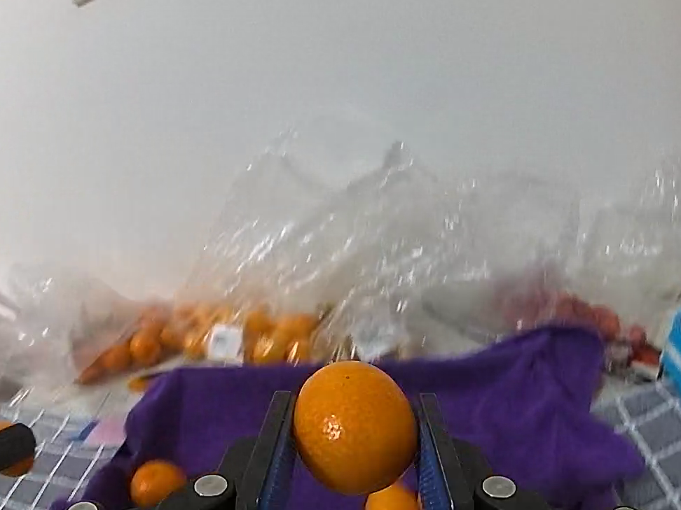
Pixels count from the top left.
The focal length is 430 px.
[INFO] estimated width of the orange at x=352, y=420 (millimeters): 29
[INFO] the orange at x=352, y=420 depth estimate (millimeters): 97
